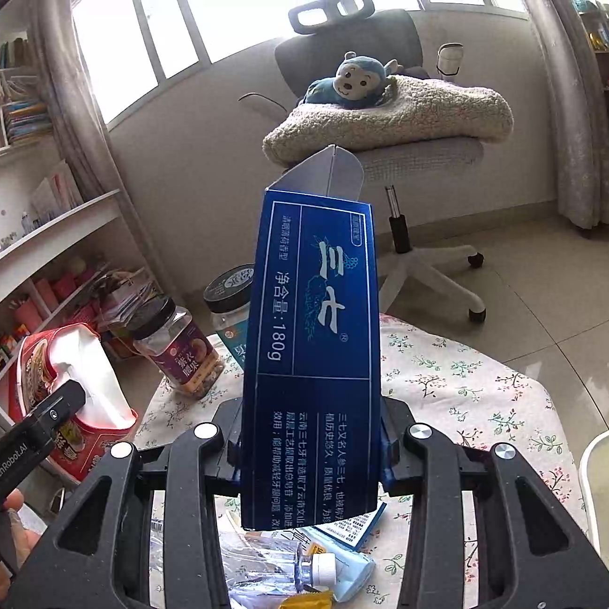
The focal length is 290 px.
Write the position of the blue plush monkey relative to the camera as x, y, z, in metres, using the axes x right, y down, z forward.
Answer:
(0.089, -0.461, 0.470)
